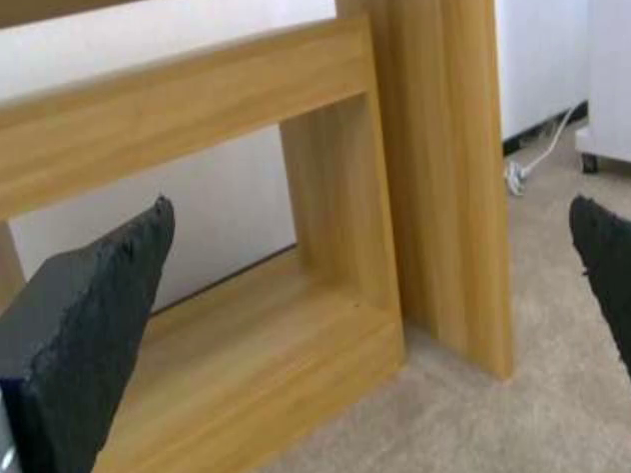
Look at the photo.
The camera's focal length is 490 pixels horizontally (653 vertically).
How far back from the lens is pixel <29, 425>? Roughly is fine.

3 inches

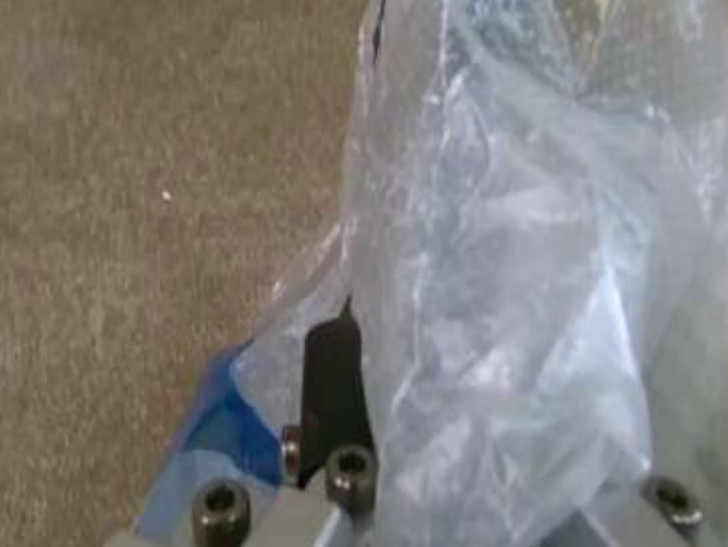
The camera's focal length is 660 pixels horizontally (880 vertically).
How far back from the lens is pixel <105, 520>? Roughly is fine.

12 inches

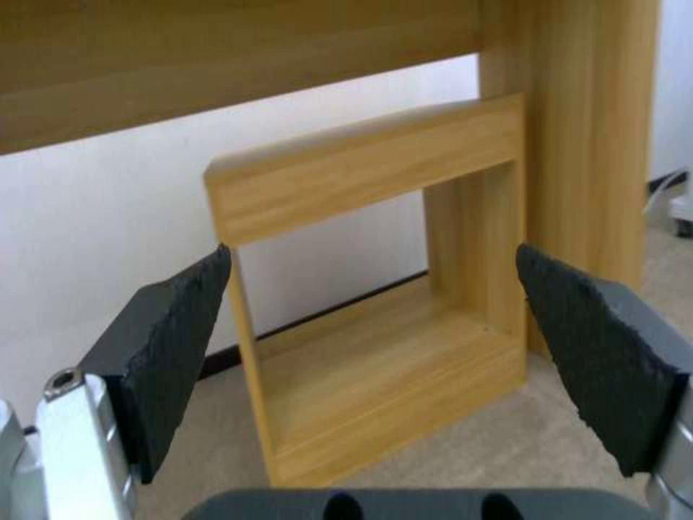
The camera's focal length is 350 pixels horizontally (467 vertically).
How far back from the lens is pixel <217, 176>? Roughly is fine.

20 inches

